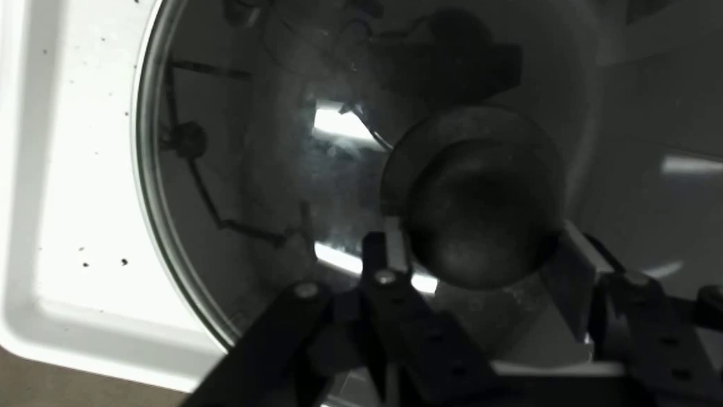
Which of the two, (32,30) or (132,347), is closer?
(32,30)

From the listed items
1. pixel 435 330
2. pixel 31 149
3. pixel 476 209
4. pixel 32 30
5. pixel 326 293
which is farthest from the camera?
pixel 31 149

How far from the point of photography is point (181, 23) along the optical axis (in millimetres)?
199

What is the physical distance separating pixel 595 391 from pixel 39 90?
32.4 centimetres

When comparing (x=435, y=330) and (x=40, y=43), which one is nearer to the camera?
(x=435, y=330)

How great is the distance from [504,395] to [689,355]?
38 mm

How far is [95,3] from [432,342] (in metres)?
0.290

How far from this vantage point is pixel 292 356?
9.8cm

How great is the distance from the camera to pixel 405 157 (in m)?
0.169

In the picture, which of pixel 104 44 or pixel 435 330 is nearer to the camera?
pixel 435 330

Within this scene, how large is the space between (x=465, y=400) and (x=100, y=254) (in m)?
0.333

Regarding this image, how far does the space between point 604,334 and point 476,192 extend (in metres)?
0.051

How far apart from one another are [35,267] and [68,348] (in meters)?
0.059

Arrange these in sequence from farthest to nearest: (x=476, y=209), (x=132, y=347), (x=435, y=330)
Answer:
(x=132, y=347)
(x=476, y=209)
(x=435, y=330)

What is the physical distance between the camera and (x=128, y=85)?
12.14 inches

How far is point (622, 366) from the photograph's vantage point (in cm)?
10.0

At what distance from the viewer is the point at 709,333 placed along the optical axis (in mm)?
114

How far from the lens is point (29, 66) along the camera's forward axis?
289 mm

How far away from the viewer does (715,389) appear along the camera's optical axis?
3.26 inches

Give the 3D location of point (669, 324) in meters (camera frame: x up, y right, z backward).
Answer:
(-0.024, 0.061, -0.100)

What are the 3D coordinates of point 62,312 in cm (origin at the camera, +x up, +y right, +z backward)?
(-7.6, -20.7, -36.6)

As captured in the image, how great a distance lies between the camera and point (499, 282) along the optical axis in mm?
157

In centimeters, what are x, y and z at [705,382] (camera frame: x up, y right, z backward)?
(-3.0, 5.7, -8.4)
